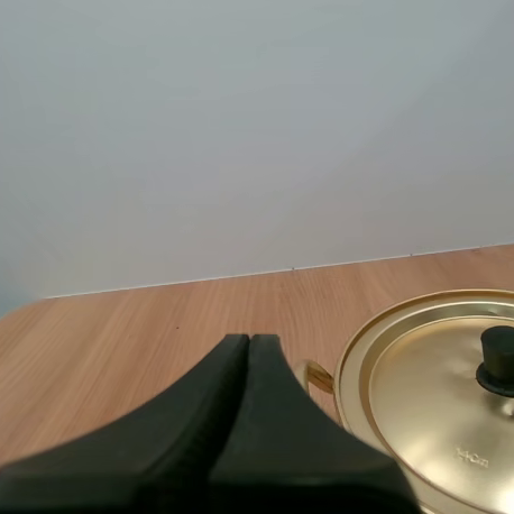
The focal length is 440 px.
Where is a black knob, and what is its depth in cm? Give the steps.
Position in the image: (504, 374)
Edge pixels: (506, 326), (506, 396)
Size in the image = 396 - 326 = 70 px
True size ≈ 3.3 cm
Distance = focal length · true size / size in the image = 440 · 3.3 / 70 = 20.7 cm
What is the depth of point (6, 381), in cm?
38.5
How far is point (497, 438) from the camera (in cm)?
18.9
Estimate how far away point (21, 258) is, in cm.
49.7
